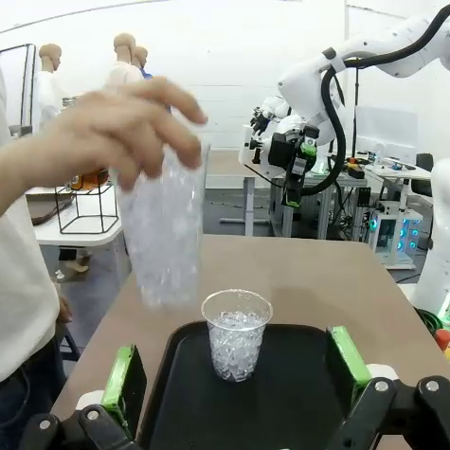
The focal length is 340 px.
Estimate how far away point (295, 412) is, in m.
0.393
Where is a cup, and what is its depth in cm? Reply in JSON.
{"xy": [237, 315], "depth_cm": 46.6}
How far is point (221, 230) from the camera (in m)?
3.086
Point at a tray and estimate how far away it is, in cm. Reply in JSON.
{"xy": [201, 414], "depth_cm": 38.8}
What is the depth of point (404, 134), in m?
2.024
